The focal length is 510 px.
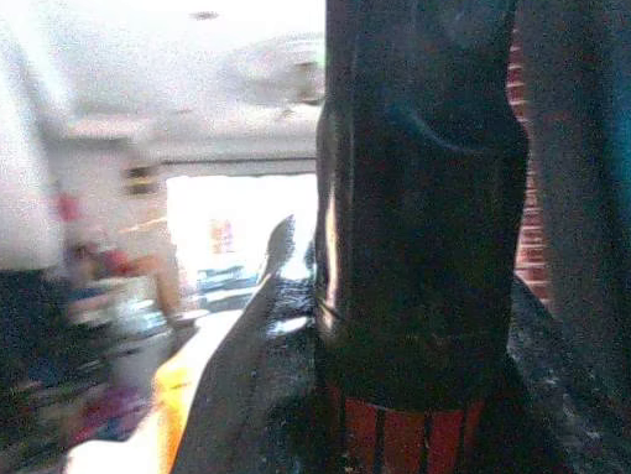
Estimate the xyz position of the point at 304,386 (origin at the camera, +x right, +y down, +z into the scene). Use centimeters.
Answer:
(-0.1, 1.7, 5.9)

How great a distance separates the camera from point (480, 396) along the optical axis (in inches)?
2.33

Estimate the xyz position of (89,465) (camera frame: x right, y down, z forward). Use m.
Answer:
(-0.436, 0.443, 1.021)

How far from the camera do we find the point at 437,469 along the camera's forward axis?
0.06 metres

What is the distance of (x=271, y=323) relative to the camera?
64mm

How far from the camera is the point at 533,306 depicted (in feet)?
0.22

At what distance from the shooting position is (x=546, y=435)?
5.4 centimetres

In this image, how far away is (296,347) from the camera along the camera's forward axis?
6.2 centimetres

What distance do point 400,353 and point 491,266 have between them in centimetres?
1.4

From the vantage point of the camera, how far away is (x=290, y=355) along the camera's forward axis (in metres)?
0.06

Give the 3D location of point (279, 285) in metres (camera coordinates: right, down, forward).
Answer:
(-0.005, 0.007, 0.069)

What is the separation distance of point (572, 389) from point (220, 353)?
0.04 metres

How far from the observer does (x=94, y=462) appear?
101.7 centimetres

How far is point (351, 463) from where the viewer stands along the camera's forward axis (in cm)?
6.3
